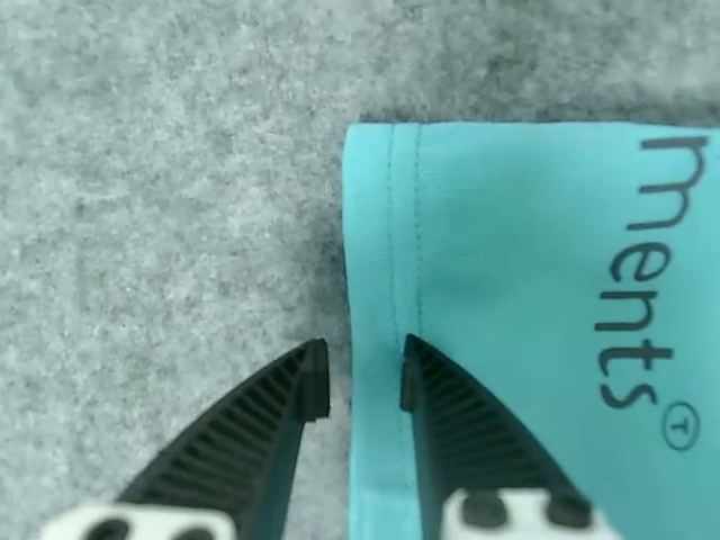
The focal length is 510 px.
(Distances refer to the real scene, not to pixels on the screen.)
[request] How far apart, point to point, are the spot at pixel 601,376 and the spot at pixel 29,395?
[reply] ~0.148 metres
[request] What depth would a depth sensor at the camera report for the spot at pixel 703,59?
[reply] ~0.125 metres
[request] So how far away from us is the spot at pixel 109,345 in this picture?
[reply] ~0.137 metres
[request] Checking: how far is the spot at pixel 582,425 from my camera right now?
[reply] ~0.124 metres
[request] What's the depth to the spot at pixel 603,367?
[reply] ~0.122 metres
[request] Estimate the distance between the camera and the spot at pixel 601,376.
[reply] ~0.122 metres
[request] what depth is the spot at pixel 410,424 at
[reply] ~0.128 metres
